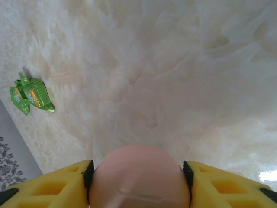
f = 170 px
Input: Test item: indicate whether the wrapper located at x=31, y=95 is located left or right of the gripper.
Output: left
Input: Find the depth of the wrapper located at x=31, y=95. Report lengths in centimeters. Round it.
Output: 27
